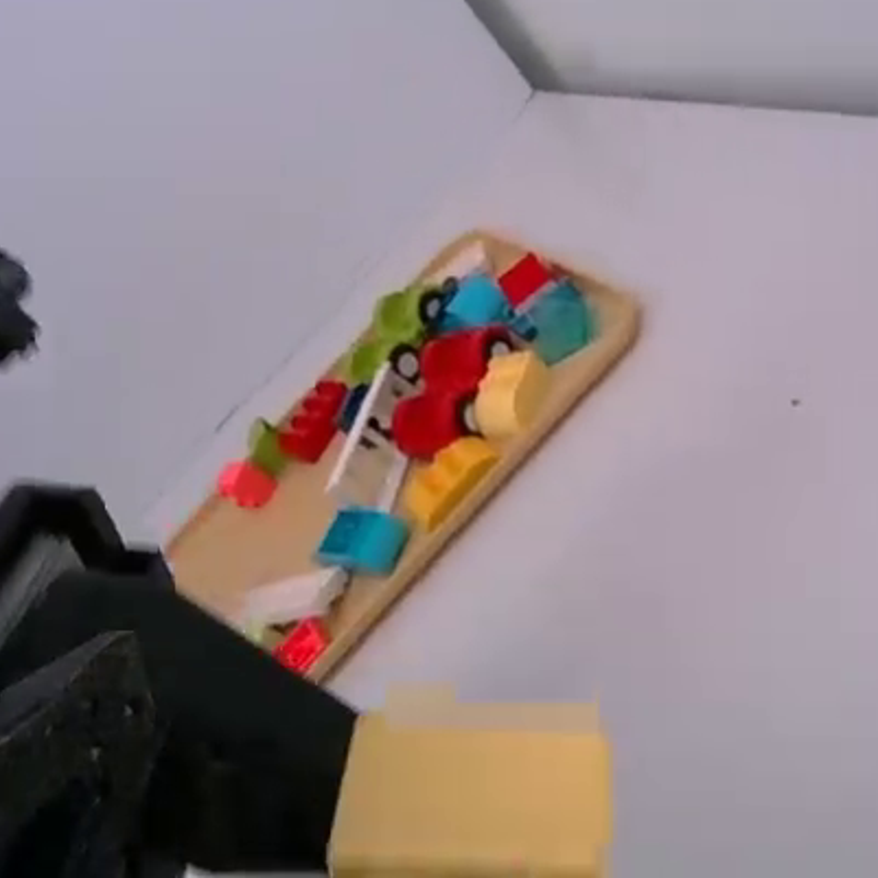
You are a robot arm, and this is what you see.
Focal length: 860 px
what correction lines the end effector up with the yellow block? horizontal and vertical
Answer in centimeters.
0.7 centimeters to the left, 1.9 centimeters down
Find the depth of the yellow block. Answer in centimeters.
10.3 centimeters
